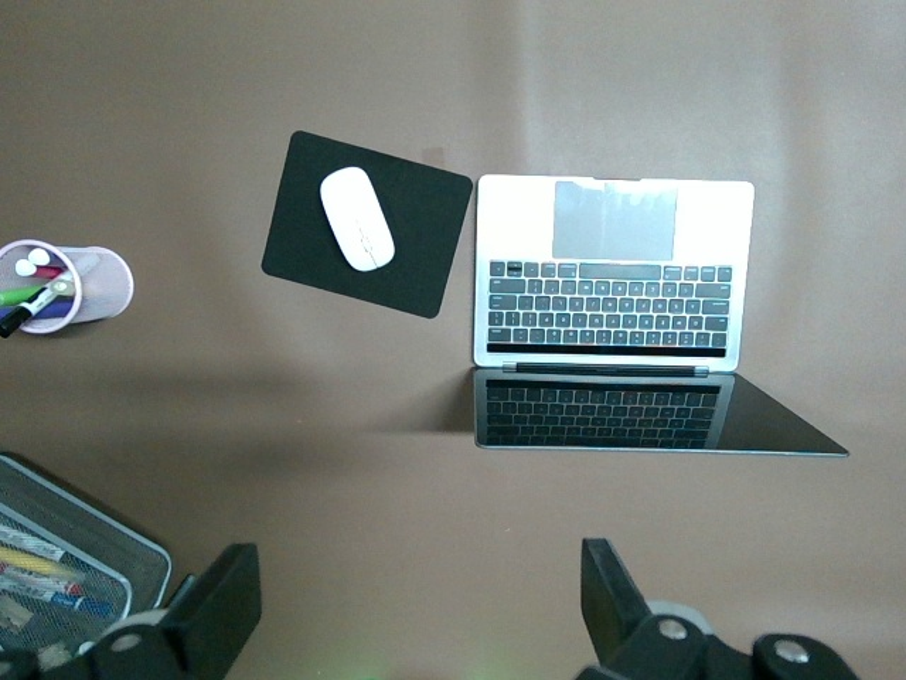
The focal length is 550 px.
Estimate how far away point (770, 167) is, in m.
0.597
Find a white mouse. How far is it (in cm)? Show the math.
Pixel: (350, 201)
Edges: (338, 170), (375, 268)
Size in pixels = sqrt((375 - 338)^2 + (268 - 170)^2) = 105 px
Physical size ≈ 11.2 cm
Distance = focal length * physical size / size in pixels = 550 * 11.2 / 105 = 58.7 cm
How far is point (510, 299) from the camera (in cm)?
61.5
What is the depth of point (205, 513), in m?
0.661
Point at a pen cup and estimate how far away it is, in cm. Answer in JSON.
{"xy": [102, 276], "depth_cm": 58.8}
